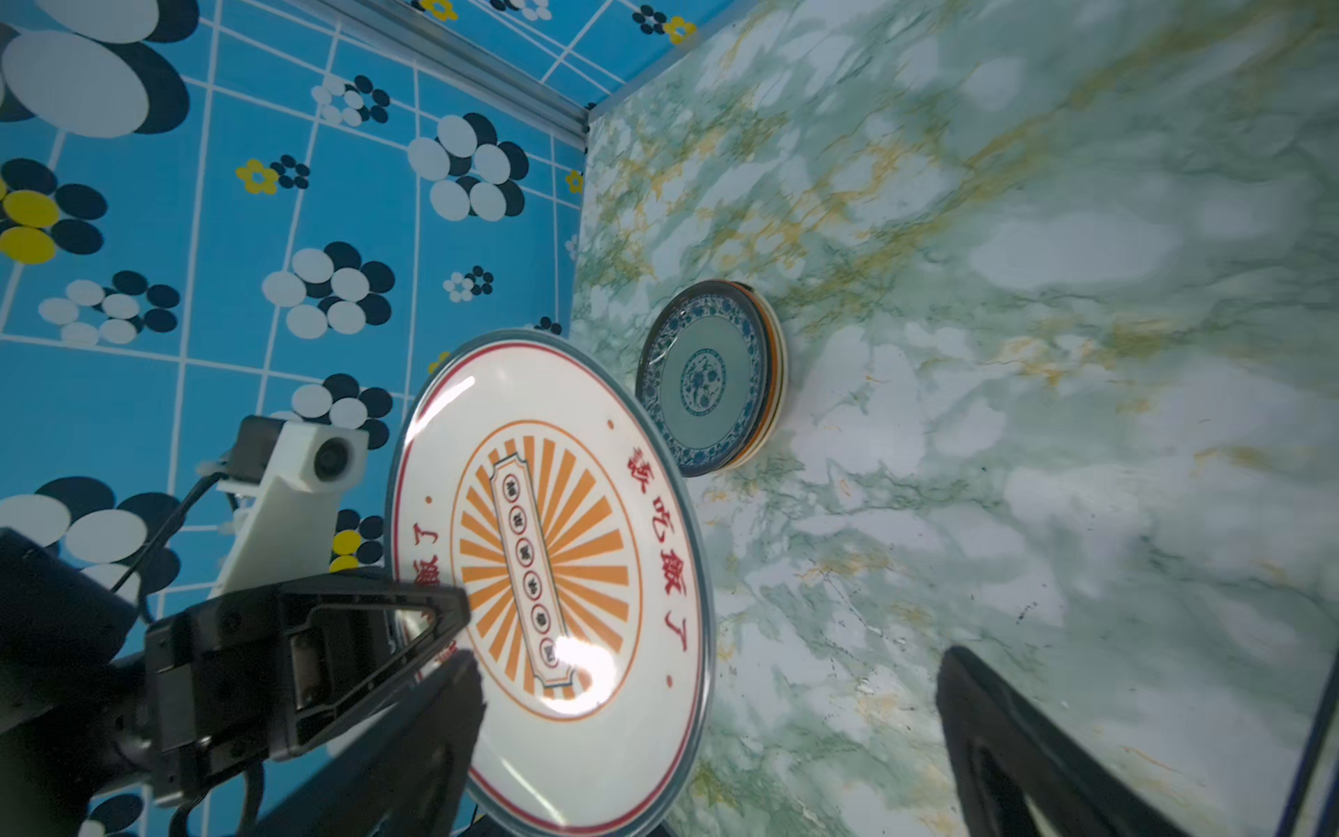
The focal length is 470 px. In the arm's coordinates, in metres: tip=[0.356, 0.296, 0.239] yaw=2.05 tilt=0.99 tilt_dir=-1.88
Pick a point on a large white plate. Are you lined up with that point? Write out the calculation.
Large white plate: pixel (551, 566)
Where the gripper would land, going straight down: (1009, 570)
Offset right in the picture ≈ -0.098 m
Offset up in the picture ≈ 0.009 m
Picture right, in the arm's axes = (cos(yaw), sin(yaw)) = (cos(2.05), sin(2.05)) = (-0.461, 0.887)
Picture up, in the arm's axes = (-sin(yaw), cos(yaw)) = (-0.887, -0.461)
Move = offset right × picture right + offset up × picture up = -0.098 × (-0.461, 0.887) + 0.009 × (-0.887, -0.461) = (0.037, -0.091) m
Goal = tip + move = (0.356, 0.296) + (0.037, -0.091) = (0.393, 0.205) m
Distance to move = √(0.037² + (-0.091)²) = 0.098 m
Lined up (within 0.02 m)? 0.098 ≥ 0.02, so no
